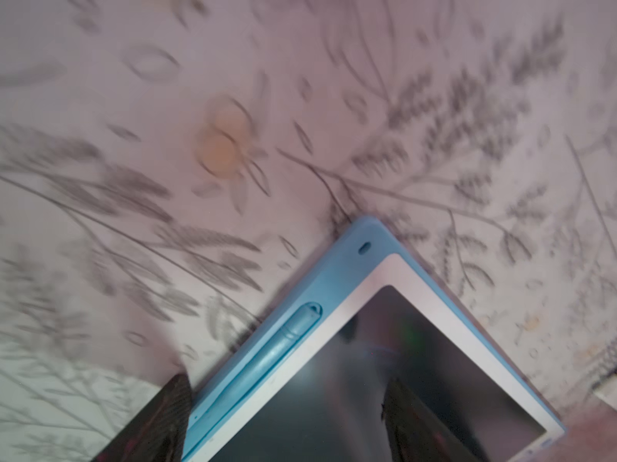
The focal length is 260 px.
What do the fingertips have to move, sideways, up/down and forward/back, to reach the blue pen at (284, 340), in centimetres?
0.4 cm to the left, then 1.7 cm up, then 0.4 cm forward

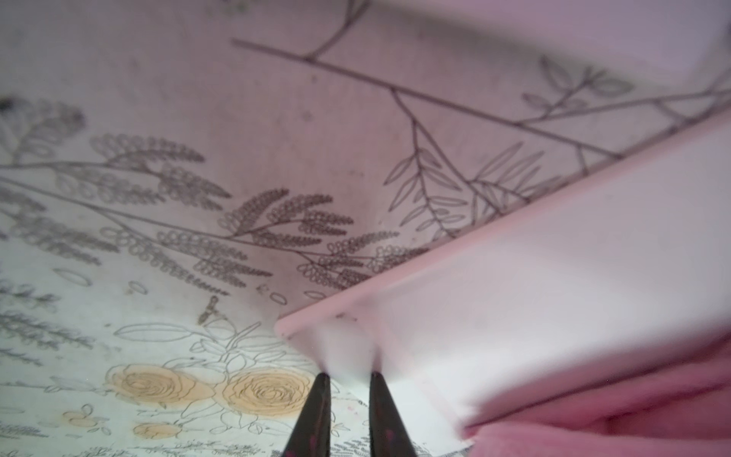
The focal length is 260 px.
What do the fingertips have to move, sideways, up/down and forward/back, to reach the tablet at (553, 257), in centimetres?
5.0 cm to the right, then 5.4 cm up, then 0.6 cm back

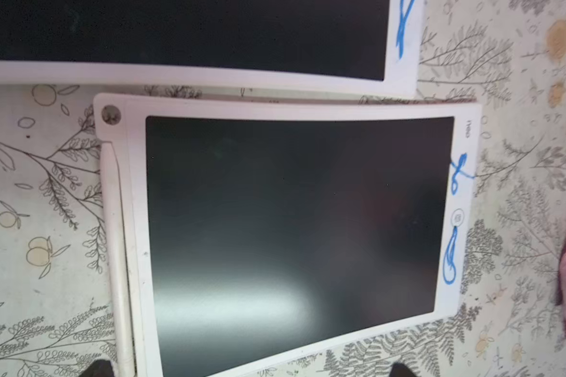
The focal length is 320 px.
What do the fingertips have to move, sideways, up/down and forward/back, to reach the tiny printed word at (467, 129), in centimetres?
14.9 cm to the right, then 1.9 cm up, then 16.2 cm forward

